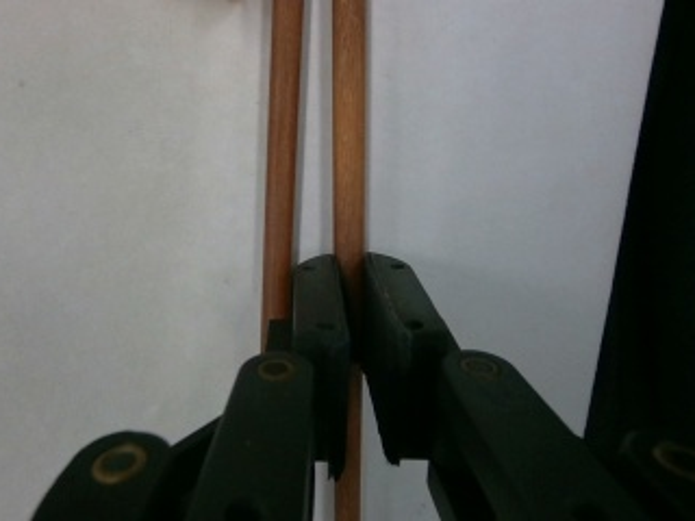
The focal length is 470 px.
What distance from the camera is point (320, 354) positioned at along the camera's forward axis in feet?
0.239

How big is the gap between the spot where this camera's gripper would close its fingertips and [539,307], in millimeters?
45

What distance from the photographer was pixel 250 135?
4.28 inches

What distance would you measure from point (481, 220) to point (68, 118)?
0.100 metres

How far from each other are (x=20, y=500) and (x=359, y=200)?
0.363 feet

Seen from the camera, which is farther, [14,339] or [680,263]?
[680,263]

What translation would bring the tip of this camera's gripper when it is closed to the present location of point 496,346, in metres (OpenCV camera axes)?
(0.035, 0.013, 0.001)

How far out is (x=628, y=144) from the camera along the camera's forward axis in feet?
0.374

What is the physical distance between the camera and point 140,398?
0.110 meters

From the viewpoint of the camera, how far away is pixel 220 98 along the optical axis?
0.353 feet

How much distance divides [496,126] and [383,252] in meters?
0.040

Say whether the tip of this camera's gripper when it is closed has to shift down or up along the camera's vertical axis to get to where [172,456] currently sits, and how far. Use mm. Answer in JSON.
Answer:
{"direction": "down", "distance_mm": 17}

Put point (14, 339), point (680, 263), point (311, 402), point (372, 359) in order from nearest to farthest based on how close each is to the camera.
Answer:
point (311, 402)
point (372, 359)
point (14, 339)
point (680, 263)

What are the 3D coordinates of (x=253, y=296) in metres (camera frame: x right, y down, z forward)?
(-0.022, 0.008, 0.111)

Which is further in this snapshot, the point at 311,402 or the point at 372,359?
the point at 372,359

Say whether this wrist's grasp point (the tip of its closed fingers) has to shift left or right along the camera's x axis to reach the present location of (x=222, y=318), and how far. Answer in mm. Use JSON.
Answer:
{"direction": "left", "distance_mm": 30}

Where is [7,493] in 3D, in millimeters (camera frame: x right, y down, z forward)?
(-84, 58, 109)

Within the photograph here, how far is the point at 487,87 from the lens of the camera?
0.111 meters

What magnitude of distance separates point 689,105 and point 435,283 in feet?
0.256

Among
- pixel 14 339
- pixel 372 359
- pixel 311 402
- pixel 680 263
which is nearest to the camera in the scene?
pixel 311 402

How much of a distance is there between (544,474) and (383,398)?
0.033 meters

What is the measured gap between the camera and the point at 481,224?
11.3cm

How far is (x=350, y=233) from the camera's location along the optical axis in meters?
0.107

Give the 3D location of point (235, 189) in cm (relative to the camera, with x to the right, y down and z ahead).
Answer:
(-2.6, -1.7, 10.9)

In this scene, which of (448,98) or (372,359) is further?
(448,98)

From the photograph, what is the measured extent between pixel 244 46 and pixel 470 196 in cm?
6.3

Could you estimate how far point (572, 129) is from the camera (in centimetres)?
11.3
